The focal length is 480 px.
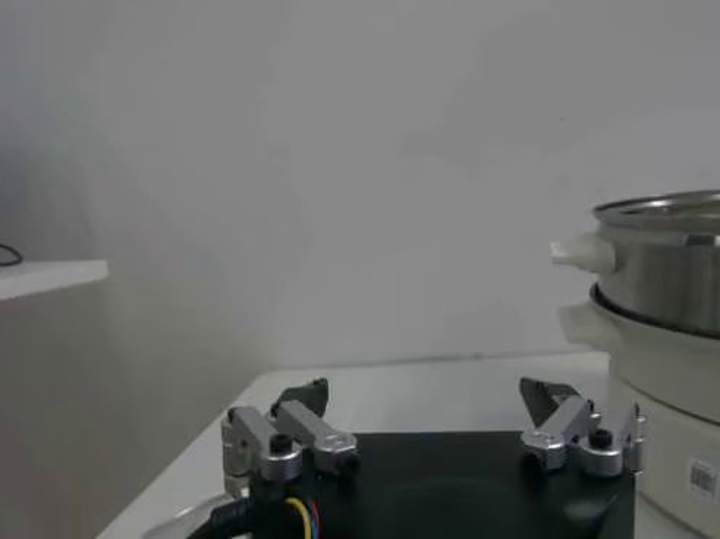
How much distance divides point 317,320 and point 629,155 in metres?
0.490

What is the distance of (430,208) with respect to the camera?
2.195 feet

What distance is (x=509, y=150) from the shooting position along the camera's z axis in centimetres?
63.6

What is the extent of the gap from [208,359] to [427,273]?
368mm

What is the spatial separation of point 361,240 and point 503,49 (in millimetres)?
319

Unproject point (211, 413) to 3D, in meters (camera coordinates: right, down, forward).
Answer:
(-0.235, 0.230, 0.787)

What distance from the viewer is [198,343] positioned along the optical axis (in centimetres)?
77.0

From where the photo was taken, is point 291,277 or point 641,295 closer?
point 641,295

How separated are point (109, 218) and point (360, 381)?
0.456 metres

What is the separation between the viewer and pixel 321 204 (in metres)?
0.698

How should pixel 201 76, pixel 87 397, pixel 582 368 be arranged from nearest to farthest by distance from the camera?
pixel 582 368 → pixel 201 76 → pixel 87 397

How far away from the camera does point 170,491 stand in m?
0.459

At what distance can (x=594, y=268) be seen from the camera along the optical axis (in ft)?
1.129

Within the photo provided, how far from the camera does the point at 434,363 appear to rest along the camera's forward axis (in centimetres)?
68.8

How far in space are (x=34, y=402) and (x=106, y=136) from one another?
0.463 m

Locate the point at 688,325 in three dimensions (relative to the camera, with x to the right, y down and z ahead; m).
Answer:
(0.201, 0.034, 0.277)

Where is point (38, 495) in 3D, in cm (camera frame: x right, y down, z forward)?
(-55.8, 39.5, 87.8)

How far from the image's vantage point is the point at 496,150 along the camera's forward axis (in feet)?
2.097

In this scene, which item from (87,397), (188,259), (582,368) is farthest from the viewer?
(87,397)

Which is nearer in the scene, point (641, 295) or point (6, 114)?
point (641, 295)

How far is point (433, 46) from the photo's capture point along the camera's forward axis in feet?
2.077

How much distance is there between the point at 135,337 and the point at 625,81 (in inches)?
31.63

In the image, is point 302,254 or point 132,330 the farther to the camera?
point 132,330
